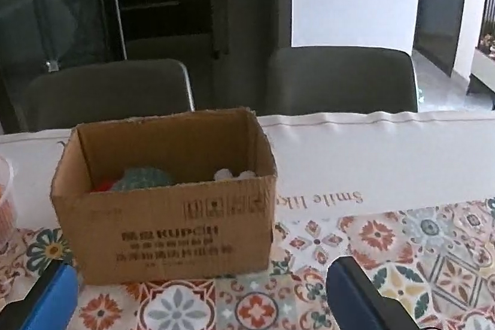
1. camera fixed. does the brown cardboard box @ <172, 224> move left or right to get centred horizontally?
right
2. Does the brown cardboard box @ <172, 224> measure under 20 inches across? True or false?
true
